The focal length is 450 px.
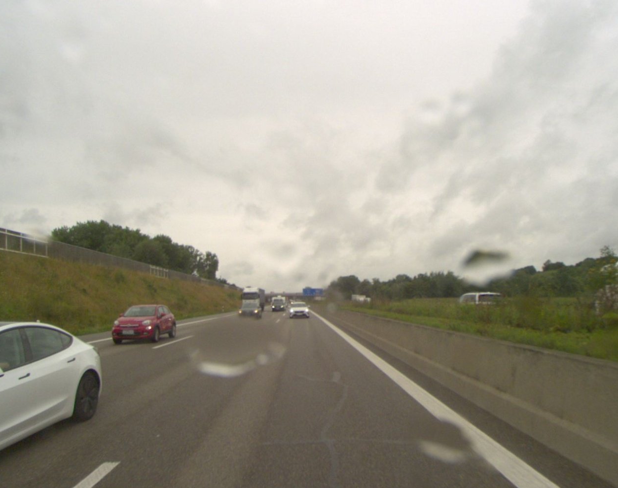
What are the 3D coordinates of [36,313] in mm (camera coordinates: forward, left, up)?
(27087, 16936, -4311)

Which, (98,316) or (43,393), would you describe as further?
(98,316)

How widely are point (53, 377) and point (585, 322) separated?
7791 mm

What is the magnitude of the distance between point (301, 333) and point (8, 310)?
17.7 meters

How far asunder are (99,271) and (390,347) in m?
45.5

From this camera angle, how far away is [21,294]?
29.6 meters

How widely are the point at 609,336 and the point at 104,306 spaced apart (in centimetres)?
3898

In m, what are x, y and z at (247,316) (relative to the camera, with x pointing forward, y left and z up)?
(40.50, 5.70, -6.69)

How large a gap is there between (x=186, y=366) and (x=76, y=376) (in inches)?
241

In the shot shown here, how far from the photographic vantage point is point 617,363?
4660 millimetres

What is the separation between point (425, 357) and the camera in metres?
8.93

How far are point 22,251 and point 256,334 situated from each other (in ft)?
95.8

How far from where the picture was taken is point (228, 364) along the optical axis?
11.9 metres

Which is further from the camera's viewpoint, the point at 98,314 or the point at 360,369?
the point at 98,314

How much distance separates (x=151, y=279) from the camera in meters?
67.7

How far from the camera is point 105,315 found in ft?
117

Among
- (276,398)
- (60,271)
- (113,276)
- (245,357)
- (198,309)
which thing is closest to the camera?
(276,398)

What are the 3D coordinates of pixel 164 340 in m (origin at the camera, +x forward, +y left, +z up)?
(19.54, 6.49, -4.36)

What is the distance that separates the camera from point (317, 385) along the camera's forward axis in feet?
27.8

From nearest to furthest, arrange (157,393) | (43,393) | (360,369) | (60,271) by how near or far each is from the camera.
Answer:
(43,393), (157,393), (360,369), (60,271)

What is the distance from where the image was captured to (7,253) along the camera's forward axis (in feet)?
116

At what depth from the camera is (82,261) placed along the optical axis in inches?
2029

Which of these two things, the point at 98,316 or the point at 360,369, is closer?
the point at 360,369
